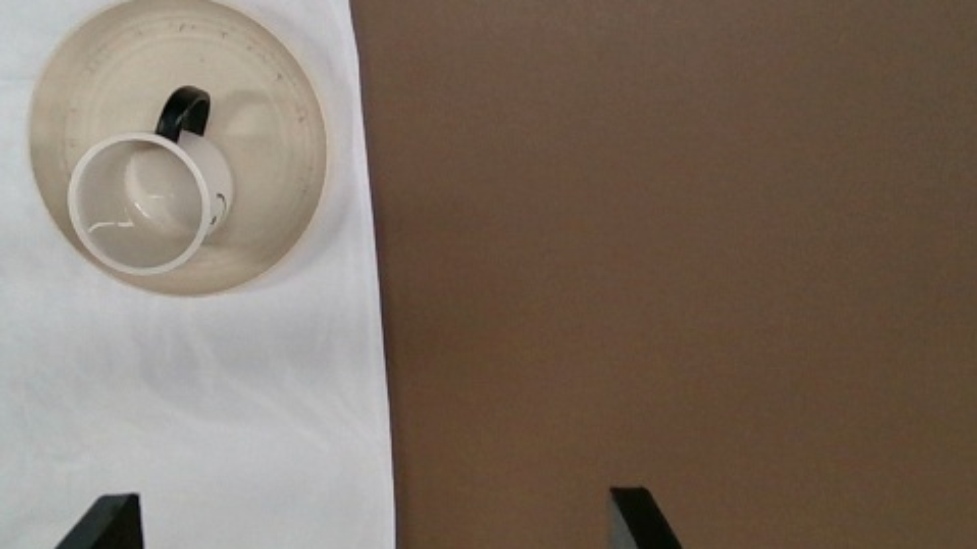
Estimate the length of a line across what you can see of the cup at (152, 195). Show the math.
Actual size ≈ 11.1 cm
Edges: (83, 242), (218, 151)
Size in the image = √((218 - 83)² + (242 - 151)²) = 163 px
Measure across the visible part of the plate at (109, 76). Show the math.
Actual size ≈ 22.0 cm
Edges: (31, 144), (325, 144)
Size in the image = 325 - 31 = 294 px
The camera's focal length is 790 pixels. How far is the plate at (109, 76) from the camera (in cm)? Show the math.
Distance = focal length · actual size / size in the image = 790 · 22.0 / 294 = 59.1 cm
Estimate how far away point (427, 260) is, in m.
0.614
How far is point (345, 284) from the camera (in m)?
0.616
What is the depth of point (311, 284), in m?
0.616
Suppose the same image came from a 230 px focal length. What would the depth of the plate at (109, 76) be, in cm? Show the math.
Distance = focal length · actual size / size in the image = 230 · 22.0 / 294 = 17.2 cm
